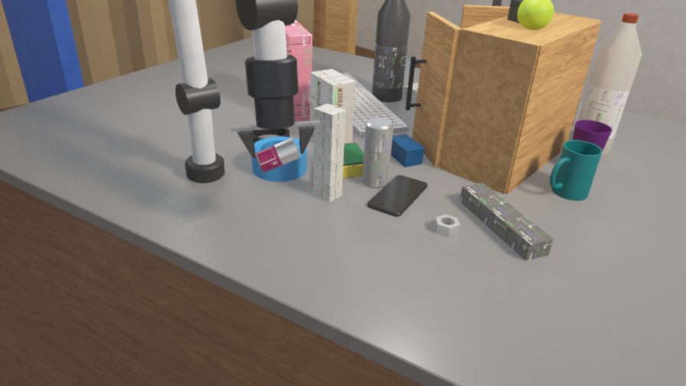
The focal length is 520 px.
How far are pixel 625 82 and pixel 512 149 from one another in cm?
36.4

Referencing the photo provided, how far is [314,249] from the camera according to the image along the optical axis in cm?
86.9

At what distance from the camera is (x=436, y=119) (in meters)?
1.11

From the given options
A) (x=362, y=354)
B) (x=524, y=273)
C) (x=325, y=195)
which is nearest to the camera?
(x=362, y=354)

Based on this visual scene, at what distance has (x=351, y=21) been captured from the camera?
109.68 inches

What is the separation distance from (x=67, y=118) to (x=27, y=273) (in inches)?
43.90

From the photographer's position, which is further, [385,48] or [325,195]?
[385,48]

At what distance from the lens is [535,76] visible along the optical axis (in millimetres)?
935

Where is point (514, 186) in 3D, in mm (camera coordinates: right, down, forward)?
(349, -13, 1070)

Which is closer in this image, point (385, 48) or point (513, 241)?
point (513, 241)

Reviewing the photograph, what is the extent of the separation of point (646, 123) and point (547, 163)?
45.0 cm

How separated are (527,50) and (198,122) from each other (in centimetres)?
61.2

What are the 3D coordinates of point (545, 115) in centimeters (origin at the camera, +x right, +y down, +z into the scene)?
(40.8, -15.7, 105.5)

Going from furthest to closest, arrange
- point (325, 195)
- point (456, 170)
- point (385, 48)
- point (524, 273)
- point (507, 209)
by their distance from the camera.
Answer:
point (385, 48), point (456, 170), point (325, 195), point (507, 209), point (524, 273)

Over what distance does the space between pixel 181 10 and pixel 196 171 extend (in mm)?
298

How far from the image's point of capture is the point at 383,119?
1015mm

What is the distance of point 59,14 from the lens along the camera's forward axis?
2100 mm

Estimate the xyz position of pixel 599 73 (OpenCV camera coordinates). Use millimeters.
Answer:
(570, -266, 1163)

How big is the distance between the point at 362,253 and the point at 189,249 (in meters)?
0.28

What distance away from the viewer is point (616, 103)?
1172mm

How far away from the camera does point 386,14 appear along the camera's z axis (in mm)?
1366

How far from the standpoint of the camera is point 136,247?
226.8 cm
